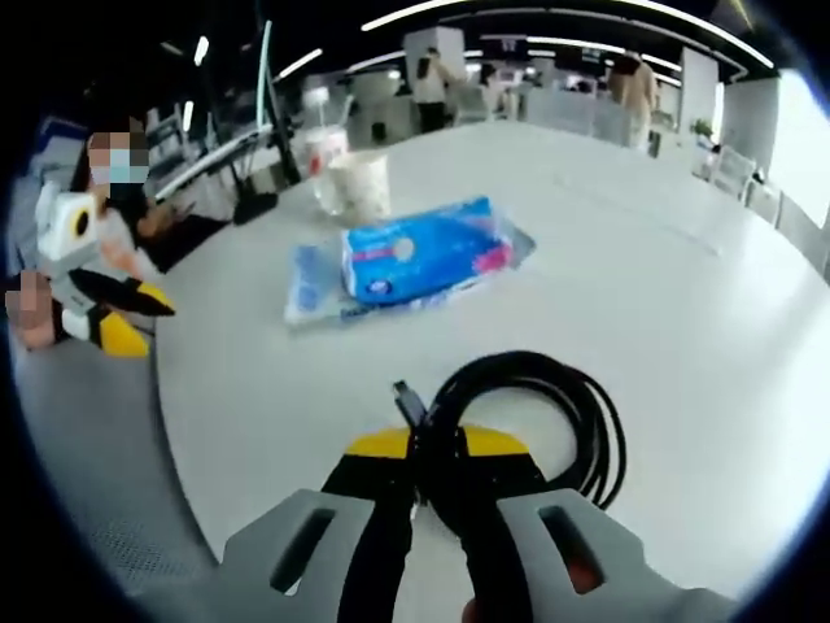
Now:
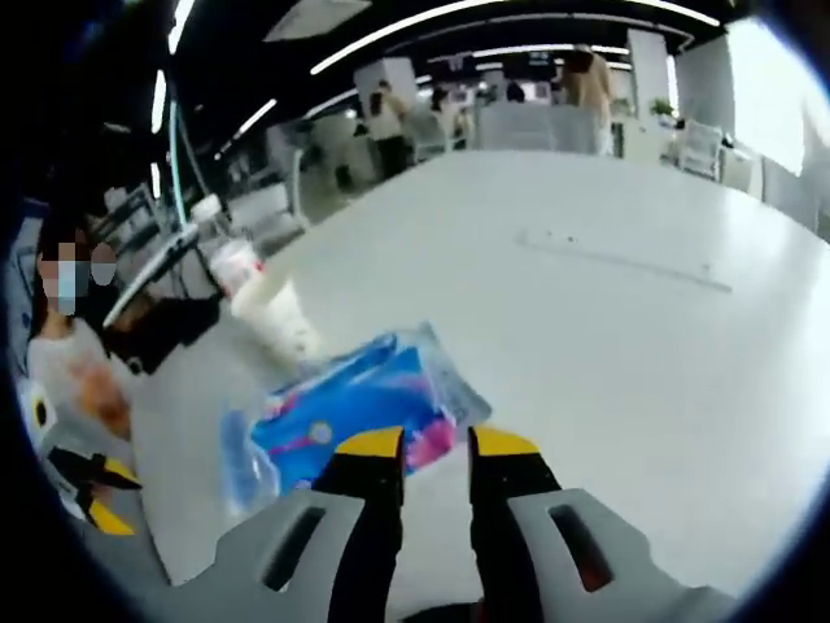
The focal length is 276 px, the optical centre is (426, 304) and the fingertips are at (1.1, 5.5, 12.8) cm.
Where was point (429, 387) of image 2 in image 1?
[495, 226]
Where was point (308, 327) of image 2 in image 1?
[387, 195]
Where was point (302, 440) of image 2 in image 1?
[386, 251]
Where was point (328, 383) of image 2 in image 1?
[413, 219]
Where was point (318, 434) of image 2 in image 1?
[401, 247]
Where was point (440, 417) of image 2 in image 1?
[499, 245]
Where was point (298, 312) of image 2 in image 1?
[385, 180]
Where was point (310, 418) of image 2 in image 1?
[397, 235]
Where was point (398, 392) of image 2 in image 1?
[471, 227]
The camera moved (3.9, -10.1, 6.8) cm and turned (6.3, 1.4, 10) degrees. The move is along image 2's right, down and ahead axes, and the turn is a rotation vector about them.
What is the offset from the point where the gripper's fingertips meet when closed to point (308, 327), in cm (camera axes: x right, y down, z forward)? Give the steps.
Same point in image 1: (387, 195)
Lens distortion: too large to triangulate
Depth by eye ~ 23.7 cm
Right of the camera ~ -11.0 cm
Down from the camera ~ 2.1 cm
Offset = (right, down, depth) - fingertips = (-11.0, 2.1, 23.7) - (1.1, 5.5, 12.8) = (-12.1, -3.4, 10.9) cm
Between the fingers? no
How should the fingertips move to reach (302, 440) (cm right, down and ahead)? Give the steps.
Same point in image 1: (386, 251)
Lens distortion: too large to triangulate
Depth by eye ~ 14.6 cm
Right of the camera ~ -7.8 cm
Down from the camera ~ 8.6 cm
Offset = (right, down, depth) - fingertips = (-7.8, 8.6, 14.6) - (1.1, 5.5, 12.8) = (-8.9, 3.1, 1.8) cm
Between the fingers? no
